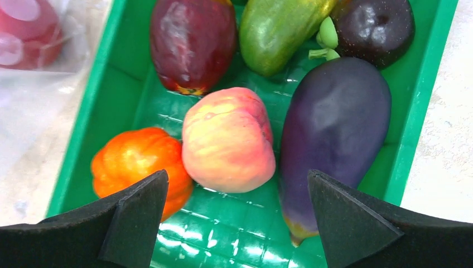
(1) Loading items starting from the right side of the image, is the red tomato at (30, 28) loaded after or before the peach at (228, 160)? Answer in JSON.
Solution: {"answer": "after"}
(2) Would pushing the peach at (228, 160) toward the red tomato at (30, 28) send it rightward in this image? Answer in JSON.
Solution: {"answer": "no"}
